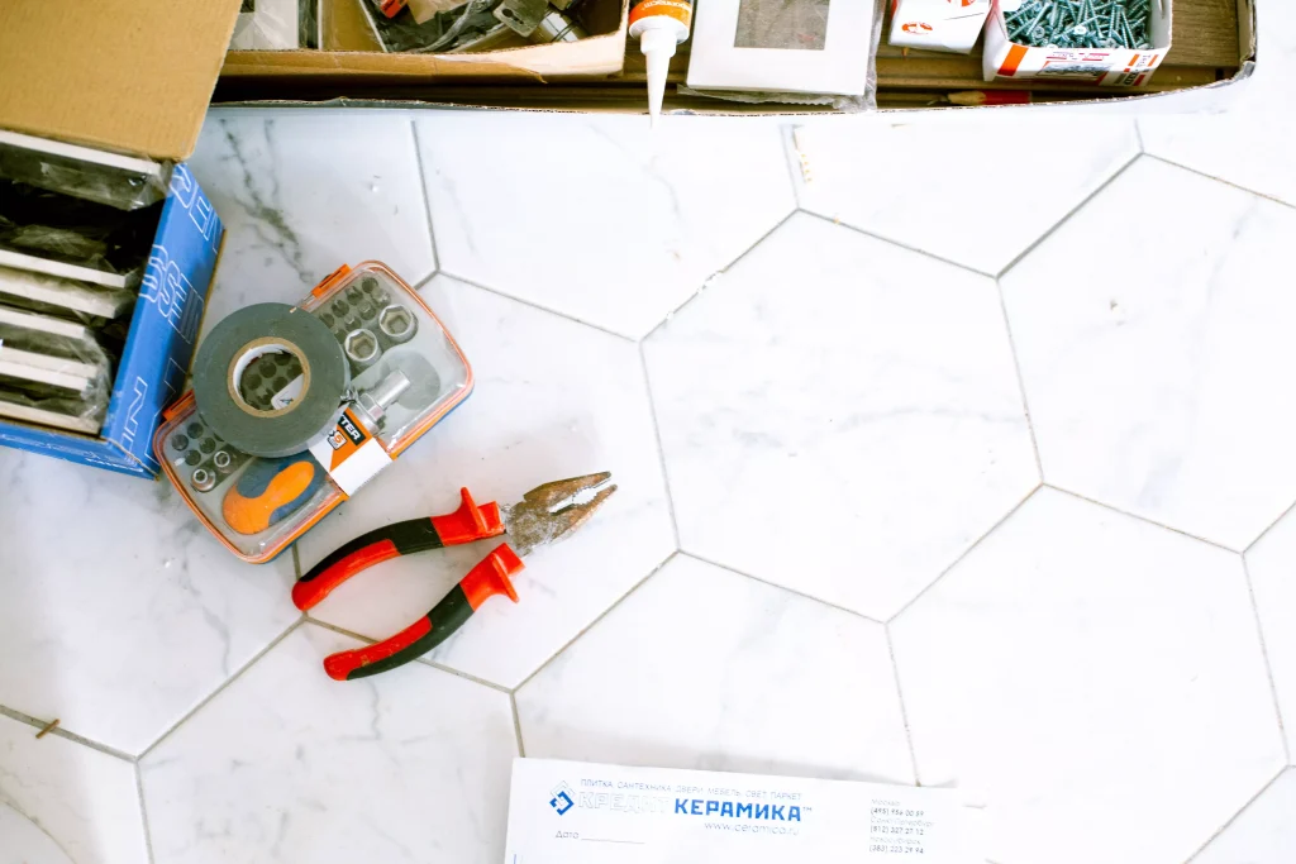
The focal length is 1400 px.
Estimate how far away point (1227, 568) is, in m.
0.776
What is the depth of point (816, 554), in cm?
76.1
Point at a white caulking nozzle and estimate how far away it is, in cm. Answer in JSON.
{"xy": [657, 63], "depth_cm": 74.5}
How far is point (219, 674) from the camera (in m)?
0.740
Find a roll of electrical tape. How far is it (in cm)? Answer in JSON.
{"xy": [286, 404], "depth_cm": 70.8}
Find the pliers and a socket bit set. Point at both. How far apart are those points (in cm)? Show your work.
Pliers: pixel (446, 531), depth ≈ 72.3 cm
Socket bit set: pixel (281, 381), depth ≈ 71.1 cm
Difference across the image ≈ 11.2 cm
Depth difference = 72.3 - 71.1 = 1.2 cm
Distance = √(difference across the image² + depth difference²) = √(11.2² + 1.2²) = 11.3 cm
